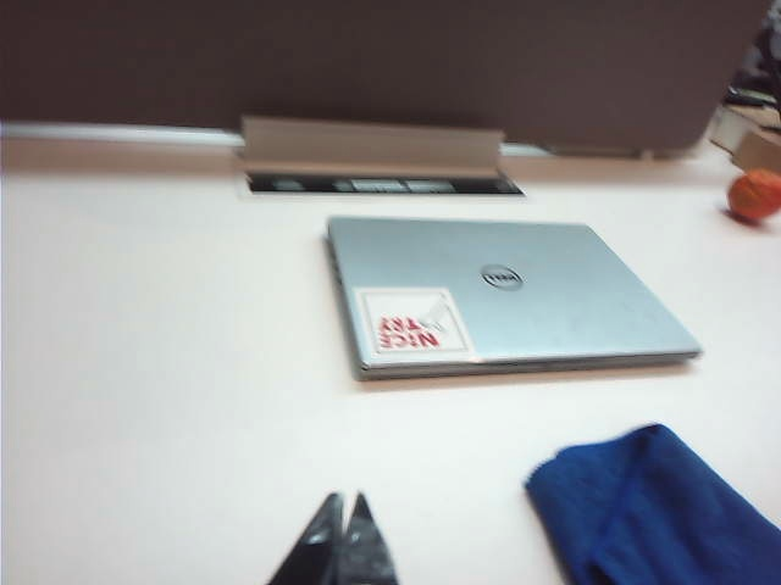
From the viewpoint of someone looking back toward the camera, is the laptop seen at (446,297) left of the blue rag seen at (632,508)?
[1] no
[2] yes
1

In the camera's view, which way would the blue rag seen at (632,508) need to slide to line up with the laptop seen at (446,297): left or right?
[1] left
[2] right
1

